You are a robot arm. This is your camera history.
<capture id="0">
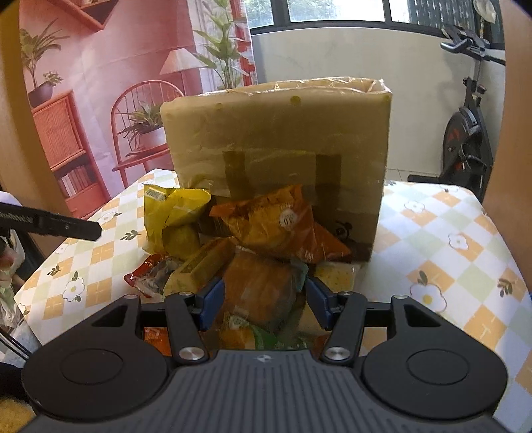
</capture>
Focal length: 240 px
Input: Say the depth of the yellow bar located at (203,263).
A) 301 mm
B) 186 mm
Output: A)
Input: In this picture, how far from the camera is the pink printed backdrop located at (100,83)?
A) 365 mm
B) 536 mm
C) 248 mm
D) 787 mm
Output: D)
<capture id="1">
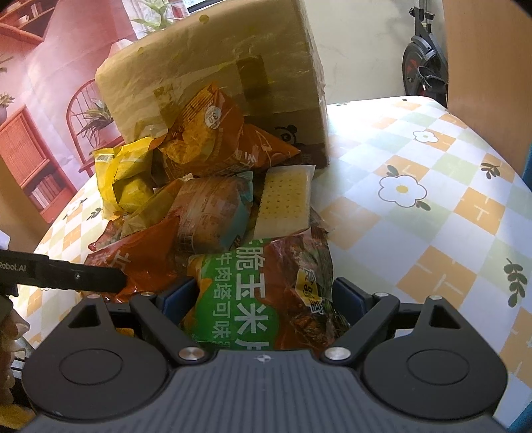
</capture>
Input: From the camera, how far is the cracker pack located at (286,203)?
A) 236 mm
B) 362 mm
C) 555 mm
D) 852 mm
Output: A)
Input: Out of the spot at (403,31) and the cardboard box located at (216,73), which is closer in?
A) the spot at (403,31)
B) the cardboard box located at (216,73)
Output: B)
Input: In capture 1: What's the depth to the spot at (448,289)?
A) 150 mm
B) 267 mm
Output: A)
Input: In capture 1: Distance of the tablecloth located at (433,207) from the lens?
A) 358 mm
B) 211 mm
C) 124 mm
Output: B)
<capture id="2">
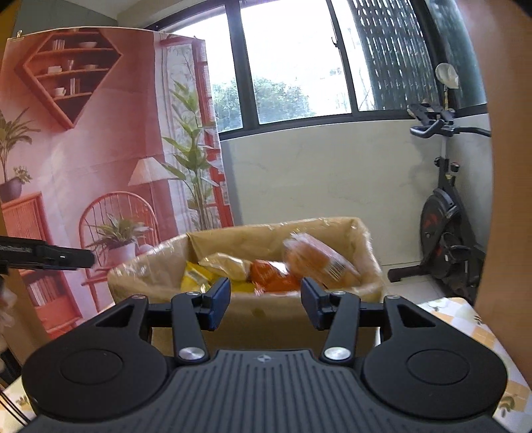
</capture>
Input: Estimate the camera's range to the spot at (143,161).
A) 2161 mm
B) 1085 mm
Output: B)
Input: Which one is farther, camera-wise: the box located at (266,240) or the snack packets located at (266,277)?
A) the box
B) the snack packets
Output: A)
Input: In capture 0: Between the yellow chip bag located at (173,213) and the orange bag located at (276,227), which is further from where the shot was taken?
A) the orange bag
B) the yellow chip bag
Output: B)
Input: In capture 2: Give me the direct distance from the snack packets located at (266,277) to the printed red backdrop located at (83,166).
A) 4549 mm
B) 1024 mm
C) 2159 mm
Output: B)
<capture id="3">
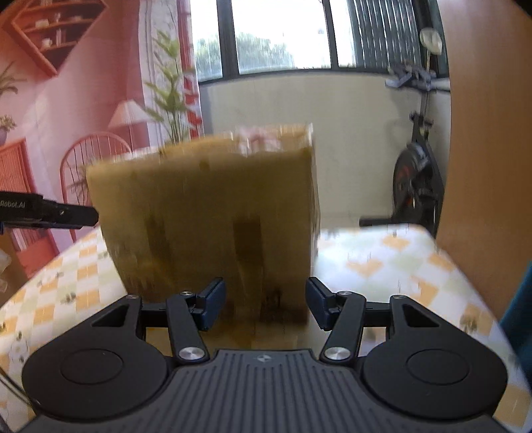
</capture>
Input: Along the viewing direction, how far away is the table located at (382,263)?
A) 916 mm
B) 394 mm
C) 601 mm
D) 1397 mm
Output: B)
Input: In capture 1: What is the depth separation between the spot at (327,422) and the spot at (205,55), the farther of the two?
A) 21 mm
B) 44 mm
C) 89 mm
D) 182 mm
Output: D)
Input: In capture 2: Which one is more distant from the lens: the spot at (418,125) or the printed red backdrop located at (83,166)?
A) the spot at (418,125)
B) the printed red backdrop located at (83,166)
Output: A)
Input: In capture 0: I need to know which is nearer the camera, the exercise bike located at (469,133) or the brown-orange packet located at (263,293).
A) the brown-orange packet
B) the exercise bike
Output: A)
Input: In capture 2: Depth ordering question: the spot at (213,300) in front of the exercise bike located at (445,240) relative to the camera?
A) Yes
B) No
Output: A)
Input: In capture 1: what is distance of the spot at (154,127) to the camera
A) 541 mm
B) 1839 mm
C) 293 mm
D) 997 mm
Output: C)
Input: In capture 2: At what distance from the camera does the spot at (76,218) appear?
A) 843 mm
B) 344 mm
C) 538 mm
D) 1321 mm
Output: A)
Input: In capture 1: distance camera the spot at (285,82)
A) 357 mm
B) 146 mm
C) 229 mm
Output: C)
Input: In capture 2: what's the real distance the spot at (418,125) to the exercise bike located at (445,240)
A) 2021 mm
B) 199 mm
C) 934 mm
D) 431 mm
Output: C)
